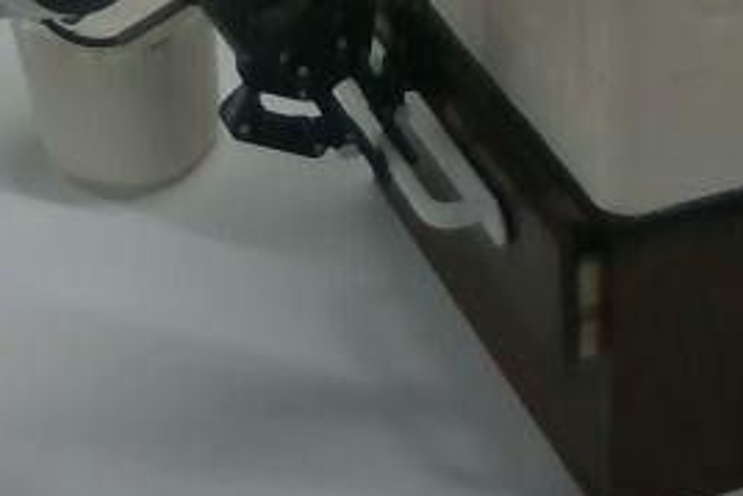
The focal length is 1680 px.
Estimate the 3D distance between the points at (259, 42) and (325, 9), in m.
0.038
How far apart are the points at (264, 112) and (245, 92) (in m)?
0.016
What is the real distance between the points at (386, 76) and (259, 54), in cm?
9.8
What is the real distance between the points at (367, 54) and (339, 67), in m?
0.017
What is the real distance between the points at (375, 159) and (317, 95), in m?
0.064
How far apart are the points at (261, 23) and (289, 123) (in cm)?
10.1
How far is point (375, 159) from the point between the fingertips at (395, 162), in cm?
2.4
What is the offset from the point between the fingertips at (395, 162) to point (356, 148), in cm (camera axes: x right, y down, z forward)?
-2.5, -0.9, -2.1
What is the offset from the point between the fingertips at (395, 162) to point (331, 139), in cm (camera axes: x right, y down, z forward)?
-3.9, -1.3, -2.9
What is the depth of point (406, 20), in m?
0.900
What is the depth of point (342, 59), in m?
0.891
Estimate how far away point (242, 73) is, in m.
0.908
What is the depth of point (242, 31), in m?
0.858
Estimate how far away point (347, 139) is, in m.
0.926
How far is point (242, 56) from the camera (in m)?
0.880
